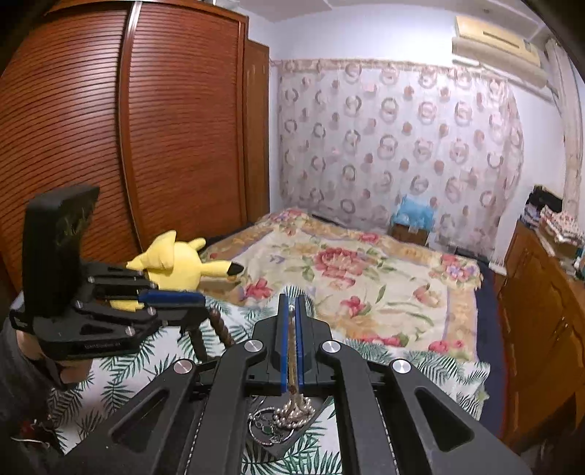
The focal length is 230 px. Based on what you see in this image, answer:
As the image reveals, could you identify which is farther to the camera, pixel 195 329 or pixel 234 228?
pixel 234 228

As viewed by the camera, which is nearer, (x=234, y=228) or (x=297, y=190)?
(x=234, y=228)

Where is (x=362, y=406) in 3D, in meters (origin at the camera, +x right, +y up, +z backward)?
(0.020, -0.045, -0.050)

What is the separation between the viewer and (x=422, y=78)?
118.4 cm

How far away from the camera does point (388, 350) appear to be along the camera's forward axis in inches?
23.56

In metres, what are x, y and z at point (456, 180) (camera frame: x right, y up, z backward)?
(1.331, 0.535, -1.399)

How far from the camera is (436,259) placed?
1067 millimetres

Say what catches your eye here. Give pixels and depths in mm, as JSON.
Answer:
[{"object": "floral quilt", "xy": [351, 270], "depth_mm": 1037}]

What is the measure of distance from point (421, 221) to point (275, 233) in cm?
120.1

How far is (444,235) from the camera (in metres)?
1.609

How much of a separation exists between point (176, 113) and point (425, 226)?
1.853 meters

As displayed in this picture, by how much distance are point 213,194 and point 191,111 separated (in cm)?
48.0

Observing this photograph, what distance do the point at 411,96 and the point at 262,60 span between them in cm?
145.1

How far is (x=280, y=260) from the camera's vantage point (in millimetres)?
1108

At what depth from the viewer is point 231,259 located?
1.009 m

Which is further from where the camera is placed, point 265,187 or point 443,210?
point 265,187

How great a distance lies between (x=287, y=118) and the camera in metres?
1.973

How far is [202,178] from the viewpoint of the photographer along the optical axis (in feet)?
3.529
